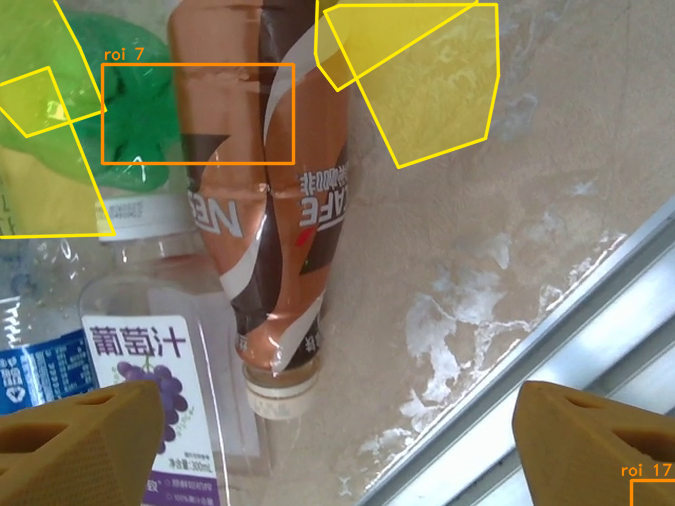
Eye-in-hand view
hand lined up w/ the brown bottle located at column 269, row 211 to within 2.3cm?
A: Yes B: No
B

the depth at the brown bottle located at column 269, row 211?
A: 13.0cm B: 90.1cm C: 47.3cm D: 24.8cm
A

